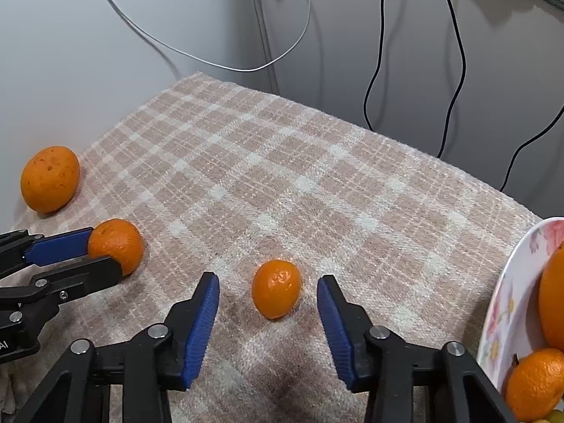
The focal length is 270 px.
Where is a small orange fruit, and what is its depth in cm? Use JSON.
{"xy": [276, 282], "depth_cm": 12.1}
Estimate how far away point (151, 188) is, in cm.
20.2
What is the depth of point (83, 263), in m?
0.117
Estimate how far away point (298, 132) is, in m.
0.206
